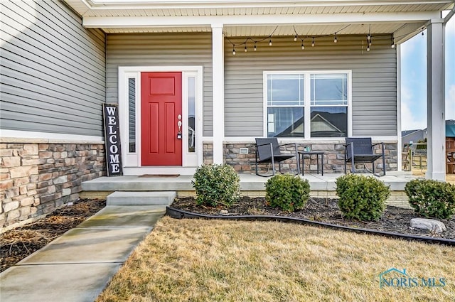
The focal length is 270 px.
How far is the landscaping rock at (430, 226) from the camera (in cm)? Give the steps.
Opposite edges: (410, 220), (446, 228)
True size ≈ 40.2 cm
Size in pixels = sqrt((446 - 410)^2 + (228 - 220)^2) = 37 px
Distance from the camera = focal length * true size / size in pixels = 270 * 40.2 / 37 = 293.4 cm
